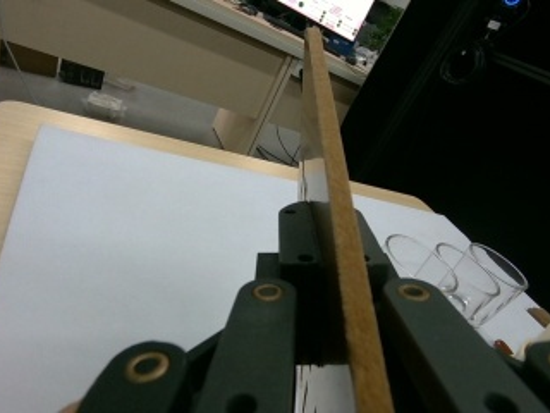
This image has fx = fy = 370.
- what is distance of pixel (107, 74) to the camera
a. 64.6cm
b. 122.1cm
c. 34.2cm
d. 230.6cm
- d
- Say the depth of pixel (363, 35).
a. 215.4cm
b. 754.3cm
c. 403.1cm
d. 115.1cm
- a
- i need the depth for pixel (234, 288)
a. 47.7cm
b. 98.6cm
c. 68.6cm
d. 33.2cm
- d
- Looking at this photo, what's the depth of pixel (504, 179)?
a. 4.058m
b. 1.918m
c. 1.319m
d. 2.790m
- c
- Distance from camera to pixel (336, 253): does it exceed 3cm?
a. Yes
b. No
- a
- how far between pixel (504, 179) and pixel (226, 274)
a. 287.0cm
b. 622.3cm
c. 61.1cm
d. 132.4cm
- d
